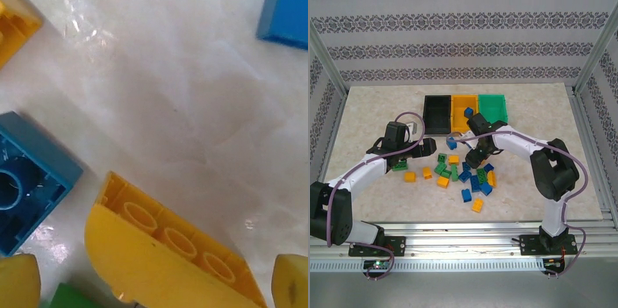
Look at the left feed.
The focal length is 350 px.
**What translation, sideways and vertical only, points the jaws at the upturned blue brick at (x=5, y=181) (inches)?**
left: 1.9 inches, up: 0.5 inches

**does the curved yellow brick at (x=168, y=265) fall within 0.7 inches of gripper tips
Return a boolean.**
true

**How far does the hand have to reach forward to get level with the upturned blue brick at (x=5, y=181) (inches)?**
around 1.0 inches

